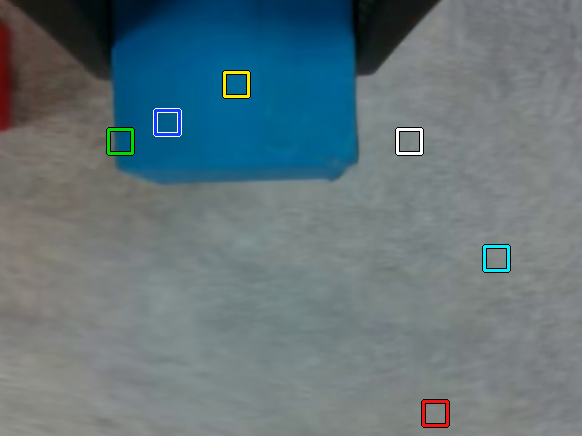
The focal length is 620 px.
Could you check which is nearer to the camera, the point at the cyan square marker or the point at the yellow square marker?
the point at the yellow square marker
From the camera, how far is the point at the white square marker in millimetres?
262 mm
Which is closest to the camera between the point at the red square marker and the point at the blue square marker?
the point at the blue square marker
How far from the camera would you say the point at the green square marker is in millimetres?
110 mm
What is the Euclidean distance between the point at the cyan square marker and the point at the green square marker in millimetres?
208 mm
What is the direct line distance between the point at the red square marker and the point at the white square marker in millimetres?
126 mm
